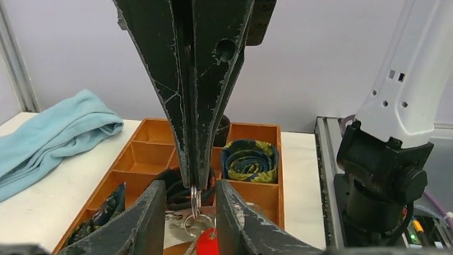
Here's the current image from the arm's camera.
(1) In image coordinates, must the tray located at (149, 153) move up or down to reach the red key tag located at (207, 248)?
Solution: Down
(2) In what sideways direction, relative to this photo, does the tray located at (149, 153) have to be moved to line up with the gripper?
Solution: Right
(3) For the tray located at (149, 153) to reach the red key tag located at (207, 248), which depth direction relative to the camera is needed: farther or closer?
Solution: Closer
